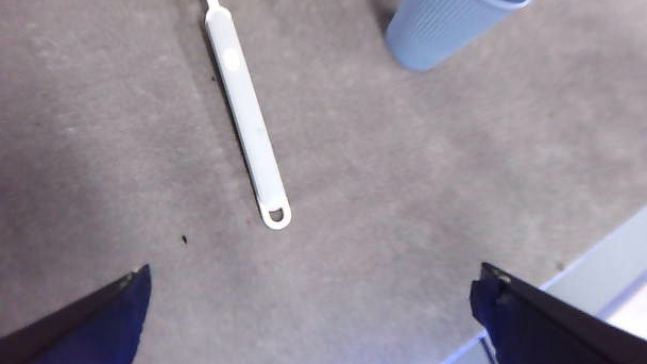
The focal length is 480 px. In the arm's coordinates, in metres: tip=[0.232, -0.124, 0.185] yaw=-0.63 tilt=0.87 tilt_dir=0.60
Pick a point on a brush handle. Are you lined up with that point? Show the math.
Brush handle: at (244, 105)
Going straight down, the gripper lands at: (204, 354)
Error right in the picture ≈ 0.008 m
Error up in the picture ≈ 0.163 m
Picture right, in the arm's axes = (cos(yaw), sin(yaw)) = (cos(-0.63), sin(-0.63)) = (0.808, -0.589)
Picture up, in the arm's axes = (-sin(yaw), cos(yaw)) = (0.589, 0.808)
Move = error right · picture right + error up · picture up = 0.008 · (0.808, -0.589) + 0.163 · (0.589, 0.808) = (0.102, 0.127) m
Target = tip + move = (0.232, -0.124) + (0.102, 0.127) = (0.334, 0.003) m
Distance to move = √(0.102² + 0.127²) = 0.163 m
Lined up (within 0.02 m)? 0.163 ≥ 0.02, so no
